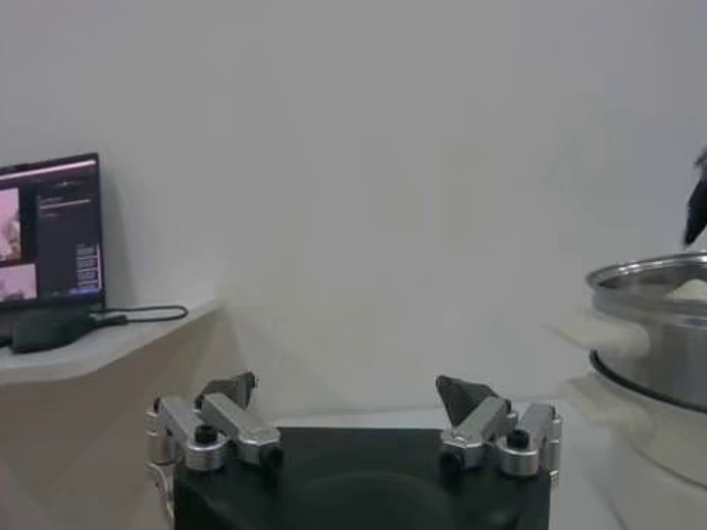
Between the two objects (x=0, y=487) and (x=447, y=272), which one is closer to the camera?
(x=447, y=272)

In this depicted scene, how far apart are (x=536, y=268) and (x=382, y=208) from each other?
0.24 m

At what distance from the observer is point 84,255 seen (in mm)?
749

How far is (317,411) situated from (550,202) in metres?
0.48

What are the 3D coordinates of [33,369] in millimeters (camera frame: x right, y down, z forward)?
(-309, 101, 439)

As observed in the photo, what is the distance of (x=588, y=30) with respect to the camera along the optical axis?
0.67 meters

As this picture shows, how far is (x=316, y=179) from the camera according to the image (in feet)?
2.42

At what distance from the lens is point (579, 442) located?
57.5 centimetres

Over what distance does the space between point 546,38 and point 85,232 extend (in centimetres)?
76.4

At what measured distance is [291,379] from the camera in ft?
2.51

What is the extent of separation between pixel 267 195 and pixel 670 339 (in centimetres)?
57.3

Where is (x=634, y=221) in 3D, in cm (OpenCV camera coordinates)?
(39.5, -6.2, 68.3)

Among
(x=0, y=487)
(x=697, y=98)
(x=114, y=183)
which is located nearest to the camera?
(x=697, y=98)

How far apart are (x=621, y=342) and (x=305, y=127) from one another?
0.54 meters

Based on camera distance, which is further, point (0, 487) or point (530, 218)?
point (0, 487)

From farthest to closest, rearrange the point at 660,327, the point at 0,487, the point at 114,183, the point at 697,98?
the point at 0,487 → the point at 114,183 → the point at 697,98 → the point at 660,327

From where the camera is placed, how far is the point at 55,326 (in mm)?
508

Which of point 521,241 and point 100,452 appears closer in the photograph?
point 521,241

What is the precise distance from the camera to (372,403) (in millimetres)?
748

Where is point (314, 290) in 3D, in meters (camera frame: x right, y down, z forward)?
(-0.063, 0.040, 0.750)

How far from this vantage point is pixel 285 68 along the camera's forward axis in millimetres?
733

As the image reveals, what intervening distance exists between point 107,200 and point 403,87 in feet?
1.73

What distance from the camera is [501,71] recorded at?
0.69 metres
